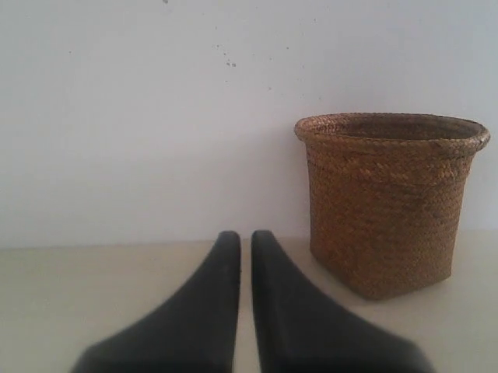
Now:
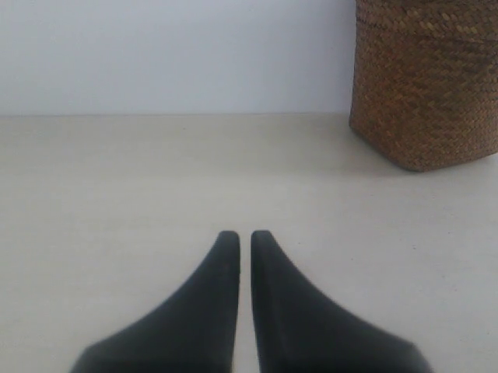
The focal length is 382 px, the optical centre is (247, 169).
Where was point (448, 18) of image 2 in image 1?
[382, 166]
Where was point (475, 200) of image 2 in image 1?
[433, 330]
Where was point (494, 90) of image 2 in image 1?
[432, 224]
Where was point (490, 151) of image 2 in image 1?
[440, 277]
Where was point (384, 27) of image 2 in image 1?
[331, 171]
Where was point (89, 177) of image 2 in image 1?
[47, 320]
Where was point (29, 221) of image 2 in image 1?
out of view
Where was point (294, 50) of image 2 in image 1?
[255, 182]
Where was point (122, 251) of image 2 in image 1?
out of view
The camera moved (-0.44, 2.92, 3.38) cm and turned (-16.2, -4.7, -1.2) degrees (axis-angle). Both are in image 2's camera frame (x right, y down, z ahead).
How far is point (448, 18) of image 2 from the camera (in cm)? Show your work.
In image 1: (382, 166)
Lens distortion: small
Without the rotation = (382, 166) rotated by (16.2, 4.7, 1.2) degrees = (427, 56)
Disparity in y = 56 - 18 = 38 px
Pixels from centre = 56 - 169 = -113 px
Depth = (focal length · move down - pixels from centre · move ahead) / disparity = (382 · 2.92 - (-113) · 3.38) / 38 = (1115.44 - (-381.94)) / 38 = 1497.38 / 38 = 39.4 cm
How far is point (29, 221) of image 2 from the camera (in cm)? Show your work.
In image 1: out of view, so can't triangulate
Depth ≈ 43.5 cm
